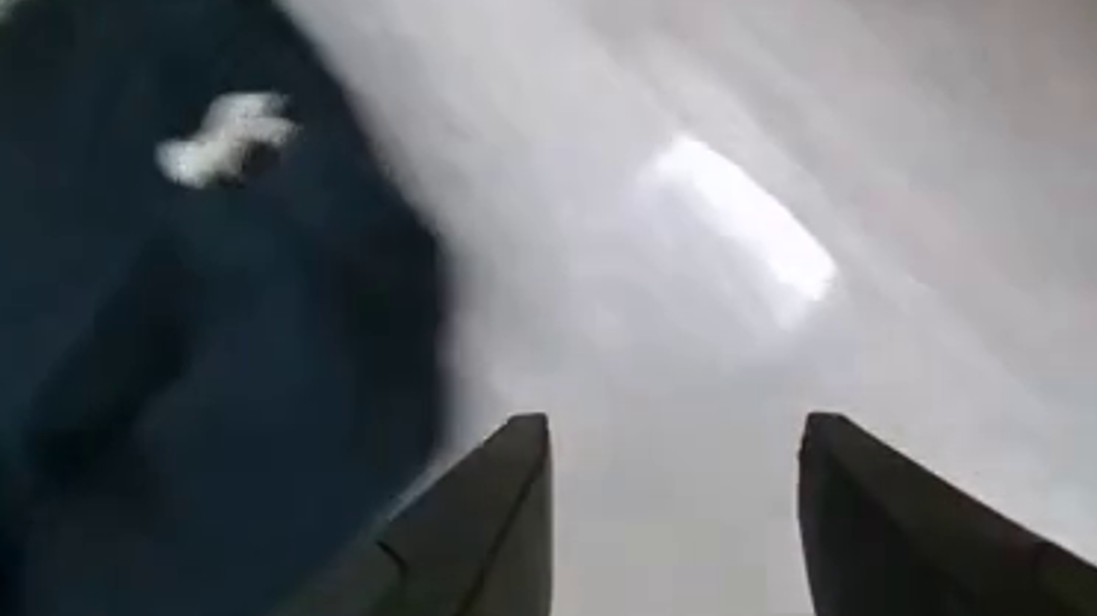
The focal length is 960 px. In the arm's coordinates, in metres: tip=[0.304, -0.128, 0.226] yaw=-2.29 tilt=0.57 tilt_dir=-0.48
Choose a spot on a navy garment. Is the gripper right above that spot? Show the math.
Navy garment: pixel (36, 408)
Where the gripper would land: (710, 478)
Offset right in the image ~ -0.232 m
Offset up in the image ~ 0.022 m
Image right, in the arm's axes = (cos(yaw), sin(yaw)) = (cos(-2.29), sin(-2.29)) = (-0.659, -0.752)
Image up, in the arm's axes = (-sin(yaw), cos(yaw)) = (0.752, -0.659)
Move = offset right * image right + offset up * image up = -0.232 * (-0.659, -0.752) + 0.022 * (0.752, -0.659) = (0.169, 0.160) m
Target = tip + move = (0.304, -0.128) + (0.169, 0.160) = (0.473, 0.032) m
Distance to move = sqrt(0.169**2 + 0.160**2) = 0.233 m
Lined up (within 0.02 m)? 0.233 >= 0.02, so no
